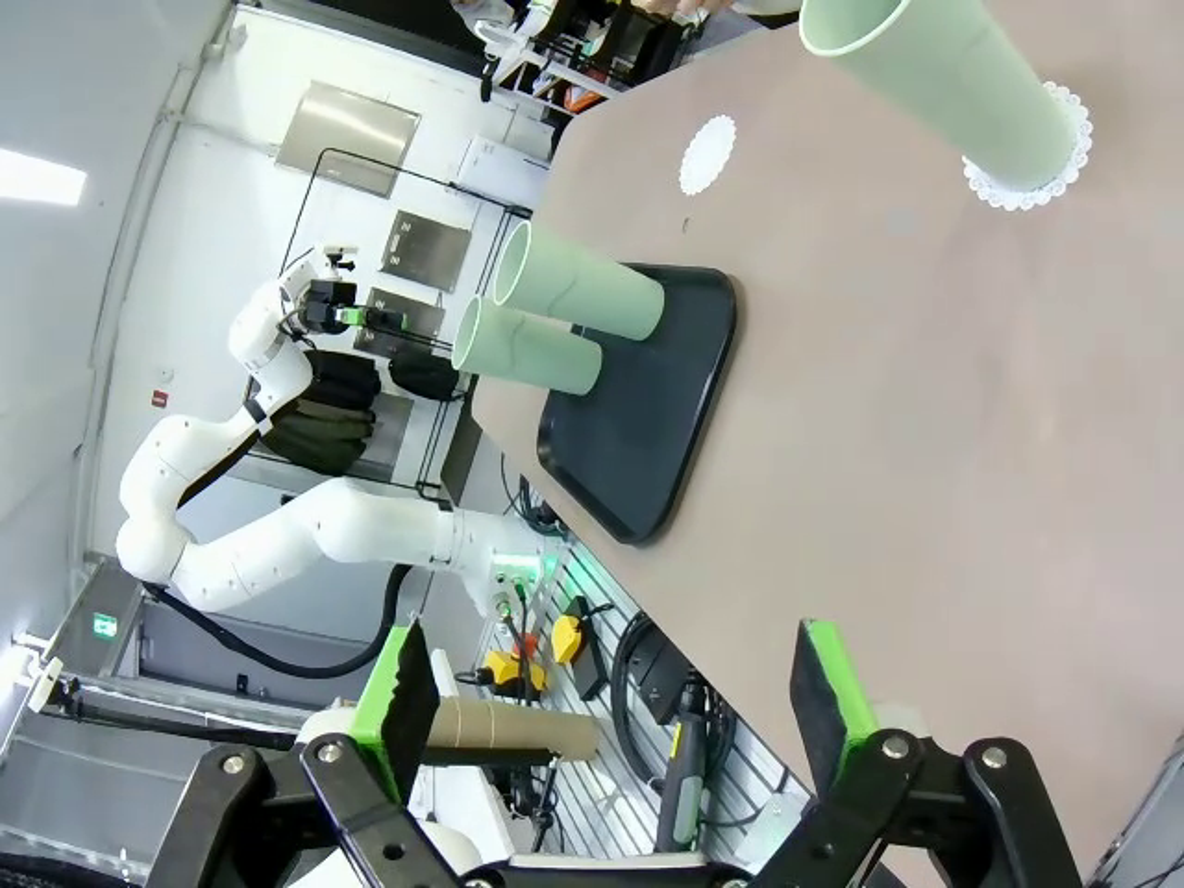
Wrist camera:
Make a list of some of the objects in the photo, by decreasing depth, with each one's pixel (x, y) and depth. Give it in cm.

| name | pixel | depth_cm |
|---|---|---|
| light green cup | [505, 343] | 70.2 |
| black tray | [624, 448] | 67.7 |
| white paper doily | [707, 154] | 65.6 |
| light green cup | [539, 271] | 59.4 |
| white paper doily | [992, 193] | 33.7 |
| light green cup | [948, 63] | 23.7 |

